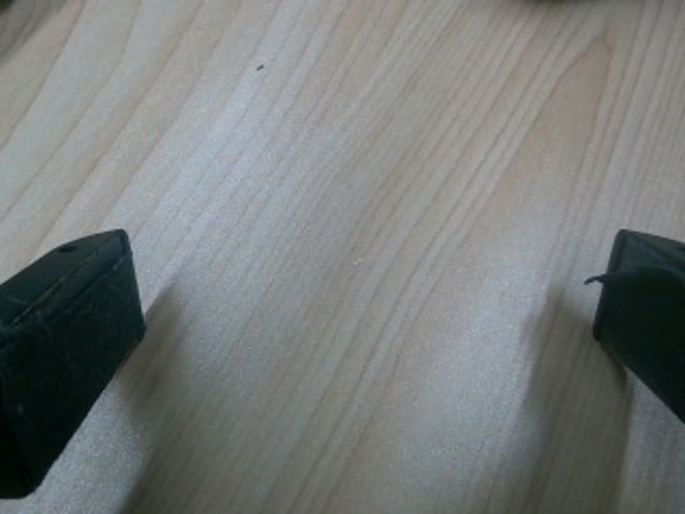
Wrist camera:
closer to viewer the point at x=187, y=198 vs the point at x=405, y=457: point at x=405, y=457
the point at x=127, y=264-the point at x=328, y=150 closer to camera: point at x=127, y=264
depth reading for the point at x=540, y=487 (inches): 3.3
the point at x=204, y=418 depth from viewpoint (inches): 3.4
